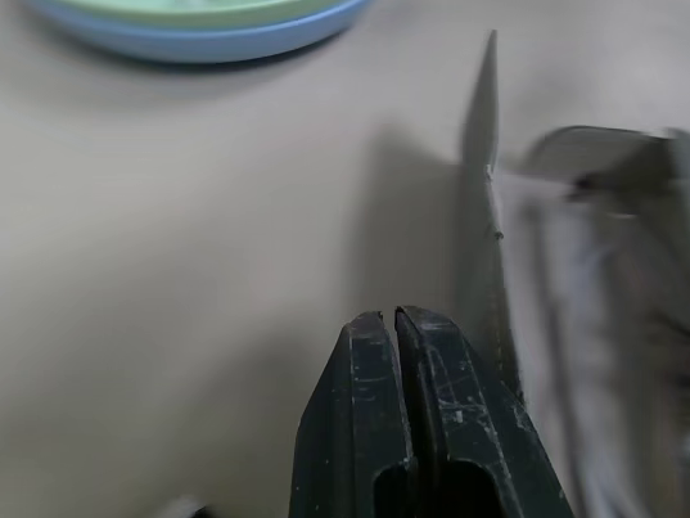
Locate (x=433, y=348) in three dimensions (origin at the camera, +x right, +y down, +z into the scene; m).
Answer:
(0.013, 0.014, 0.076)

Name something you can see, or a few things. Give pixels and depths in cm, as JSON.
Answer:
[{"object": "light blue plate", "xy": [184, 48], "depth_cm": 20.4}]

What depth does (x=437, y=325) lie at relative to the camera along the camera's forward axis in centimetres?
8.3

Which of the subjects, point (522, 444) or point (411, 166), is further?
point (411, 166)

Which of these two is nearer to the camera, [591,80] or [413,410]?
[413,410]

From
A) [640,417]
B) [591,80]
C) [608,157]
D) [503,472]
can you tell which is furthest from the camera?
[591,80]

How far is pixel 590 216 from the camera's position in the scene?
17.5 cm

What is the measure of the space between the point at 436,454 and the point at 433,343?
19mm

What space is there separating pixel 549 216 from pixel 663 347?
0.182ft

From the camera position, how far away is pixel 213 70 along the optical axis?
0.21 metres

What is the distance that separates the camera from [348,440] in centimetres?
6.2

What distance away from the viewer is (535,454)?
0.06 metres

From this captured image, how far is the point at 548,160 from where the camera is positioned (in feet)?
0.60

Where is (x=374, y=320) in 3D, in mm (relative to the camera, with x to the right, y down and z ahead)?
(5, 10, 84)

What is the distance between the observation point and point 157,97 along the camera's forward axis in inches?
7.99

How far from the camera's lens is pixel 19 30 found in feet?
0.72

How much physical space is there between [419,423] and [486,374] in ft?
0.04

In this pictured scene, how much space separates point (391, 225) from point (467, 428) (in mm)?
120
